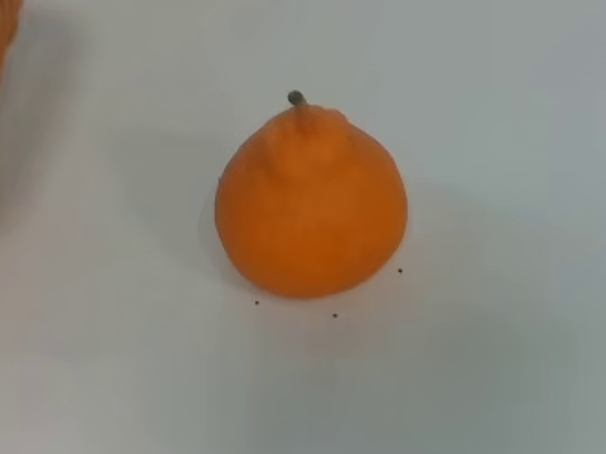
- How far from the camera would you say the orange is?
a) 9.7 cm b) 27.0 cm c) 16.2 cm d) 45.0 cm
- d
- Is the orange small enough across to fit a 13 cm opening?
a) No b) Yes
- b
